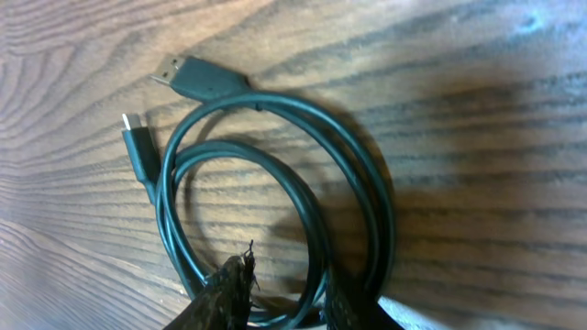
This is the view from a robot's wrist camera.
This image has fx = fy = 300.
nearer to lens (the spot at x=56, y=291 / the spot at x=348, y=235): The spot at x=348, y=235.
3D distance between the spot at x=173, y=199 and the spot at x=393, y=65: 10 centimetres.
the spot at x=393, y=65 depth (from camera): 8 centimetres.
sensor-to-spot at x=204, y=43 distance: 11 centimetres.
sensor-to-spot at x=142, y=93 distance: 14 centimetres.
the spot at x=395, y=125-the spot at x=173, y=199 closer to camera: The spot at x=395, y=125.
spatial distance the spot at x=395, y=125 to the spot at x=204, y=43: 8 centimetres.
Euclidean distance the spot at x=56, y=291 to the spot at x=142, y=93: 19 centimetres.
